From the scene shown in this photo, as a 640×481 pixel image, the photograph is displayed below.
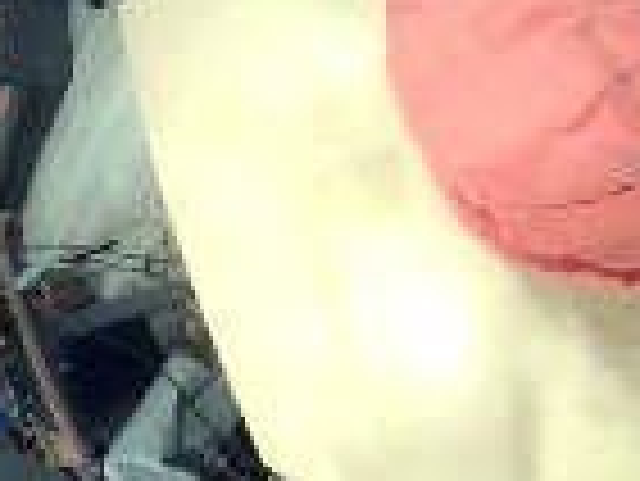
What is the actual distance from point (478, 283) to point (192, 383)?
41.24 inches

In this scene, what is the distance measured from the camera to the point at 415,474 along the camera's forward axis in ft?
0.772

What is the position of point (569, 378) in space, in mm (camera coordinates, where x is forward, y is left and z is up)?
(176, -164, -77)

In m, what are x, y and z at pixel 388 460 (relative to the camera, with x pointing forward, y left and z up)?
(0.249, -0.061, -0.188)

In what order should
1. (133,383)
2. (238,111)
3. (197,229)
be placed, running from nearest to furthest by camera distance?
(238,111), (197,229), (133,383)

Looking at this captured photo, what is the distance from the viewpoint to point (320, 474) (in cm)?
29.2

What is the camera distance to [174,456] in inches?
30.21

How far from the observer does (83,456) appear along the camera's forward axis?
659mm

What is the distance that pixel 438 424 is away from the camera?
0.225 m

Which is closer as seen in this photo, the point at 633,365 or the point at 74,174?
the point at 633,365

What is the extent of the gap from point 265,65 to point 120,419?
1.902 m

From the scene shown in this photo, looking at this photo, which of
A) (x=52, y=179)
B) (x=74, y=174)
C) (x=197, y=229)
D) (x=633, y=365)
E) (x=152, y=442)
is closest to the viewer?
(x=633, y=365)

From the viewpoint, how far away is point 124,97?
1.775 metres

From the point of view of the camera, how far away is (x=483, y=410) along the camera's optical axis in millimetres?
207

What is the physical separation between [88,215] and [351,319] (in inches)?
97.20

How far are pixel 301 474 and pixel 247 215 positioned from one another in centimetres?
27.5

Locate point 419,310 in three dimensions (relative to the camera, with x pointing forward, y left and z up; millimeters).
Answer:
(233, -71, -47)

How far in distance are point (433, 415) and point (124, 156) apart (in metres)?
2.056

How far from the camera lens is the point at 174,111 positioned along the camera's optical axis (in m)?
0.358

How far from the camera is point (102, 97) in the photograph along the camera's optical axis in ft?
6.309

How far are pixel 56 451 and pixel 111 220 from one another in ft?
4.662

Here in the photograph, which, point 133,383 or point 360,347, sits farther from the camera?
point 133,383

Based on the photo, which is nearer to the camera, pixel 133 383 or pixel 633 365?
pixel 633 365
